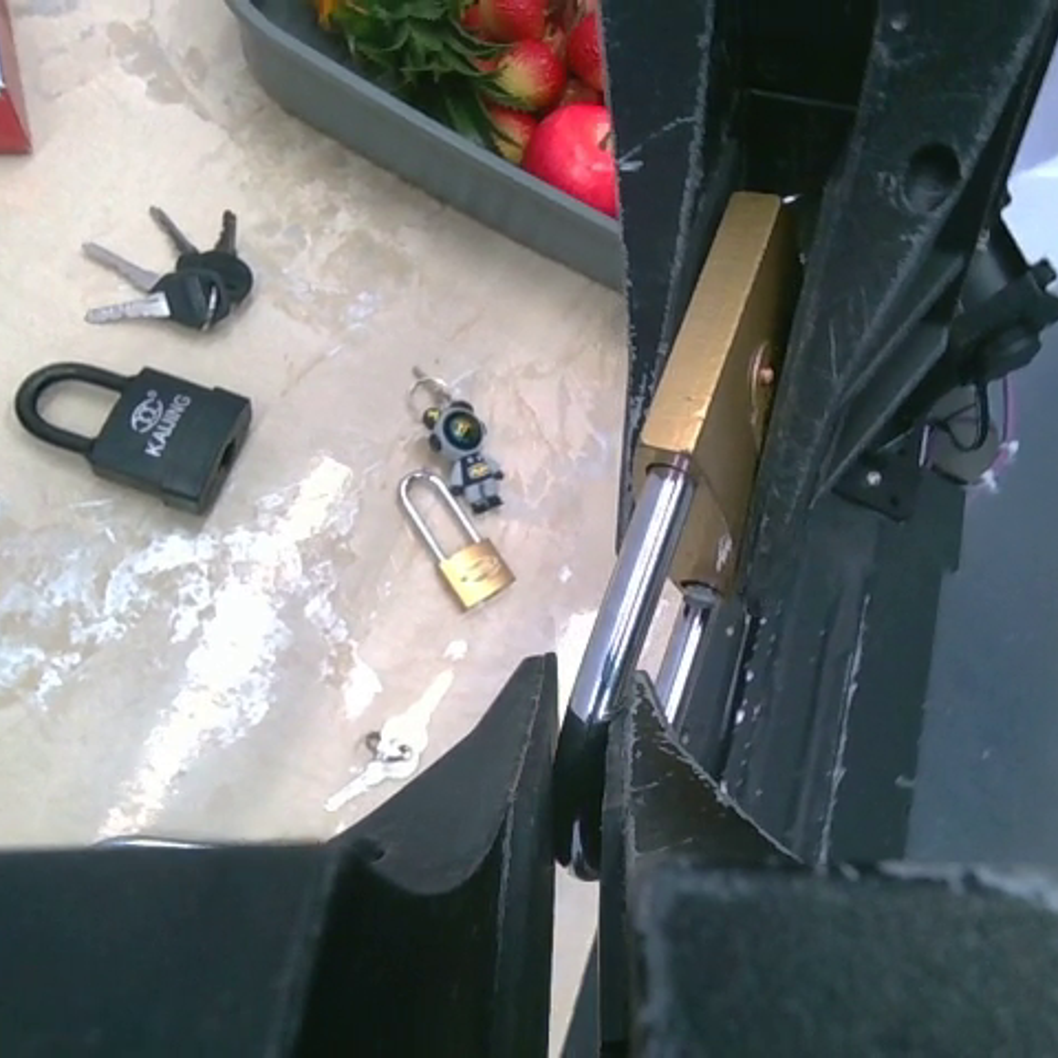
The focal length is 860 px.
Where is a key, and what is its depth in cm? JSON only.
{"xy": [219, 258], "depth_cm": 42.3}
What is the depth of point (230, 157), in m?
0.461
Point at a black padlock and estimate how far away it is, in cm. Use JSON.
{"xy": [170, 439], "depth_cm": 36.8}
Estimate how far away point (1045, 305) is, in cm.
45.3
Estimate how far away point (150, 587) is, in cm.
36.7
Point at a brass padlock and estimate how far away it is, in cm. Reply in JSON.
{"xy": [474, 571], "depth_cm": 41.7}
